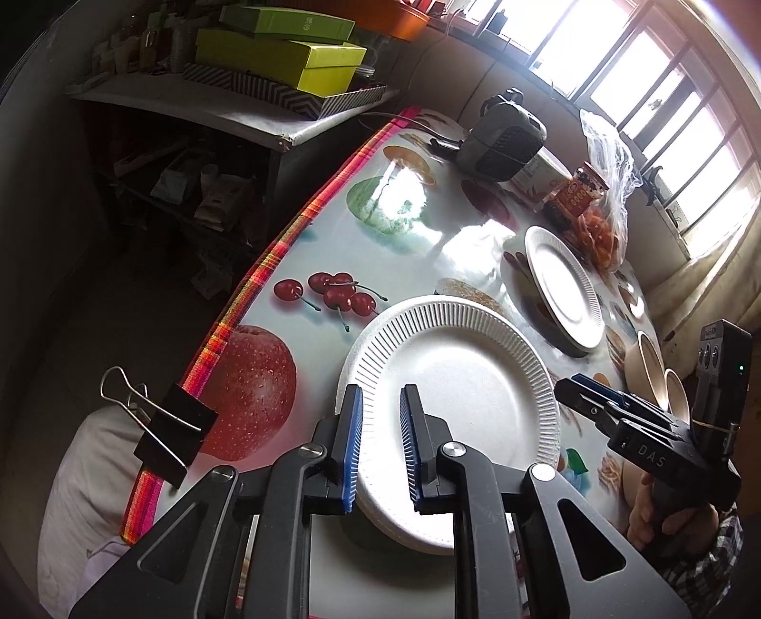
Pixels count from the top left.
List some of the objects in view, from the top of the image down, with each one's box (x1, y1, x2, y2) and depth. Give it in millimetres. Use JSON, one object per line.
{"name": "black white striped box", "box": [183, 64, 386, 120], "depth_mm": 309}
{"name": "paper cup", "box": [200, 164, 219, 198], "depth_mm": 469}
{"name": "white paper plate", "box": [525, 226, 605, 352], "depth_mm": 332}
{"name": "white paper plate", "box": [336, 296, 559, 554], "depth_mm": 209}
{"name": "black binder clip", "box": [100, 366, 217, 488], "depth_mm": 120}

